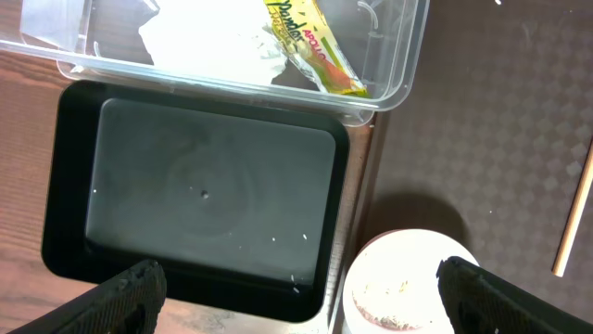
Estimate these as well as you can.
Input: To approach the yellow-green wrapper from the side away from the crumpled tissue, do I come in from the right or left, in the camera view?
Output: Right
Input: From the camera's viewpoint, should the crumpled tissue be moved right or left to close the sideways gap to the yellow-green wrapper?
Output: Right
